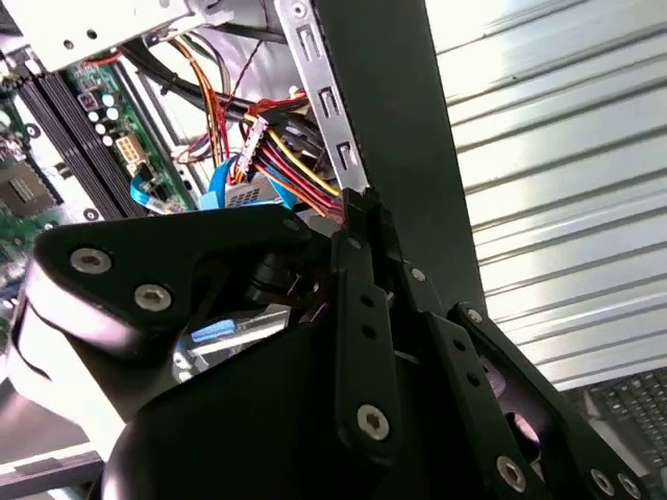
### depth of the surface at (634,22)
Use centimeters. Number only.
29.8

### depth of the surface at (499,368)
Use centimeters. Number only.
10.9

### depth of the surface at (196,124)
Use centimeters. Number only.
32.0

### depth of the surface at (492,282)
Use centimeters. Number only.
41.5

